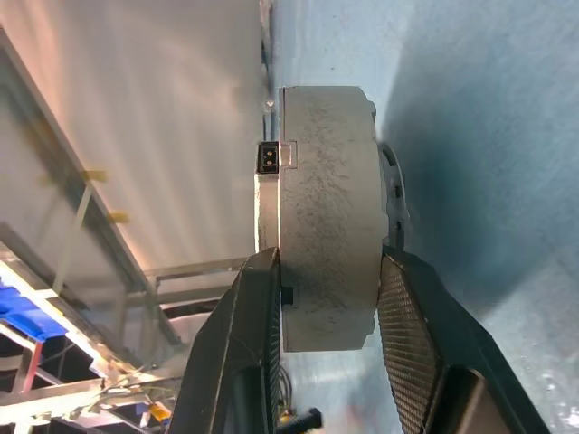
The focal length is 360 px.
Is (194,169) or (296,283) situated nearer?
(296,283)

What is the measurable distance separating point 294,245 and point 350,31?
0.161m

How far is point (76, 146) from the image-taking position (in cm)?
71.5

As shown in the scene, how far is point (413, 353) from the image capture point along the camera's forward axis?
0.227 ft

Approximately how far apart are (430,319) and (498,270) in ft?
0.139

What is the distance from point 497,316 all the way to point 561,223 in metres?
0.032

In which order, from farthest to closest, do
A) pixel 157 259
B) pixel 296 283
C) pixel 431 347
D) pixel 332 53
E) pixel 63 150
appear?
pixel 157 259 → pixel 63 150 → pixel 332 53 → pixel 296 283 → pixel 431 347

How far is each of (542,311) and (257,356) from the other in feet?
0.224

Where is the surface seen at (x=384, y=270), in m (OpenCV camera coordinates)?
(0.024, 0.013, 0.085)

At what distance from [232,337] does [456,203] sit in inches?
3.25

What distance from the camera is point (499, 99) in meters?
0.092

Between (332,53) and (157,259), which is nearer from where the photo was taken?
(332,53)

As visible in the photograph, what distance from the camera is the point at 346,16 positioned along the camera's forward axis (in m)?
0.203

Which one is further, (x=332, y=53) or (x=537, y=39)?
(x=332, y=53)

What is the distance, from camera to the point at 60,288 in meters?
0.602

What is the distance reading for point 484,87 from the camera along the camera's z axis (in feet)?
0.318

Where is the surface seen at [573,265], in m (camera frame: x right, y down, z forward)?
(0.061, 0.010, 0.075)

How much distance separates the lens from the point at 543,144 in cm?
8.0

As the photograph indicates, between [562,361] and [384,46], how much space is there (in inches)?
5.28

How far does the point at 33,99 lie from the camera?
624 millimetres

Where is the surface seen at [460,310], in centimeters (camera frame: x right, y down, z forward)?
(3.4, 1.8, 6.8)

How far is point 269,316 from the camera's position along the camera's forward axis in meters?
0.070

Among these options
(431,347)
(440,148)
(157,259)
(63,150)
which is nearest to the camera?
(431,347)
